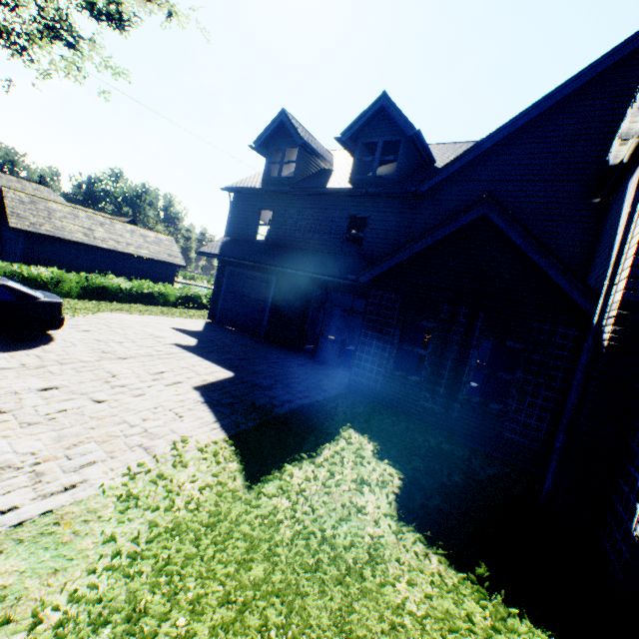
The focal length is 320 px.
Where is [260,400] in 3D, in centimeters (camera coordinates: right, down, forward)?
(-138, 188, 740)

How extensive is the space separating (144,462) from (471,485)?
201 inches

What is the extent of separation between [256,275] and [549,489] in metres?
13.2

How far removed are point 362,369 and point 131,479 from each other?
6344mm

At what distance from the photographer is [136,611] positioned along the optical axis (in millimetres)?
2961

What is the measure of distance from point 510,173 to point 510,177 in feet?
0.41

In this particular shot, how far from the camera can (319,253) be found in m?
13.3

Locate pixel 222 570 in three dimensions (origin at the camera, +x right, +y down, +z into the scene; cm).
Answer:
(-105, 270, 344)

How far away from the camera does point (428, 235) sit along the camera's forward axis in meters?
8.00

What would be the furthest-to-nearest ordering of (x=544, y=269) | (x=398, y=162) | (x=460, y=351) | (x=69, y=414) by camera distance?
(x=398, y=162) > (x=460, y=351) > (x=544, y=269) > (x=69, y=414)

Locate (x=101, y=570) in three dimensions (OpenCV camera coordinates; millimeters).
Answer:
(-2250, 2590, 3295)

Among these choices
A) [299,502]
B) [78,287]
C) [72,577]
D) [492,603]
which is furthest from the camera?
[78,287]

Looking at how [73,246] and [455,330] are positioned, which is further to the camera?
[73,246]

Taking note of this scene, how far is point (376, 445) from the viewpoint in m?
6.37

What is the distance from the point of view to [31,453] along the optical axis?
14.8 ft

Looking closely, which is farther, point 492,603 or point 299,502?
point 299,502

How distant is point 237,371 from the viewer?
8.98 meters

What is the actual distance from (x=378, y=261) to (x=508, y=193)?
4929 mm

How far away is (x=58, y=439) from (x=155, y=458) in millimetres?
1529

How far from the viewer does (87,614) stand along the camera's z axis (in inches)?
114

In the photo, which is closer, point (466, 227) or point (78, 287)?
point (466, 227)

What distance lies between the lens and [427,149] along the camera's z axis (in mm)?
12008

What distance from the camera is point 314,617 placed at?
3.14m
